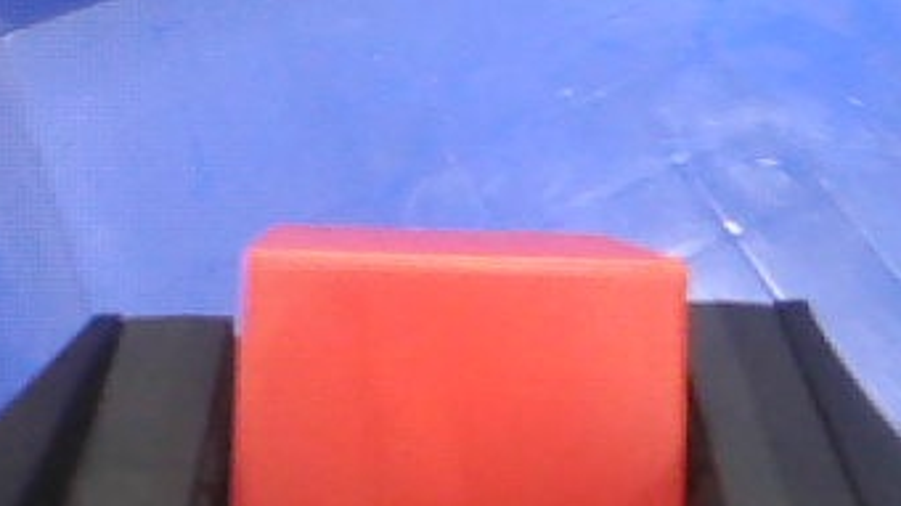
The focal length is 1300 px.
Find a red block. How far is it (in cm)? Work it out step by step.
Pixel: (459, 449)
Opposite edges: (234, 473), (684, 483)
Size in the image = sqrt((684 - 234)^2 + (483 - 473)^2) = 450 px
Physical size: about 3.3 cm
Depth = focal length * physical size / size in the image = 1300 * 3.3 / 450 = 9.5 cm
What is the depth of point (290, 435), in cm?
9.7
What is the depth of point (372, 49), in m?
0.446
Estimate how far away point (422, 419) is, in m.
0.097
